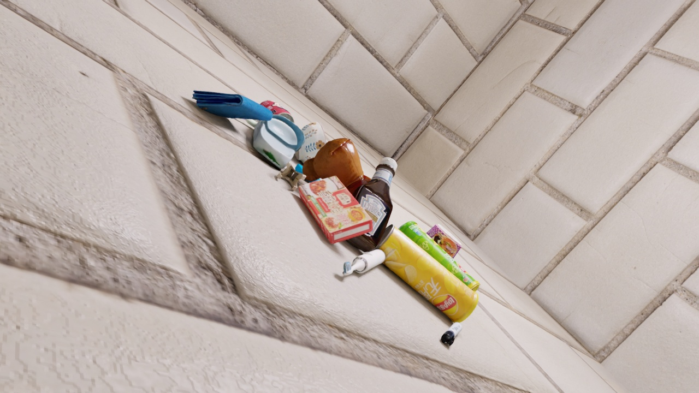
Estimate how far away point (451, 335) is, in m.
0.830
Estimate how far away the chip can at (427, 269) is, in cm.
93.3
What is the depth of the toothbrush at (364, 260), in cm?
78.7
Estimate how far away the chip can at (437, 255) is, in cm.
114.0
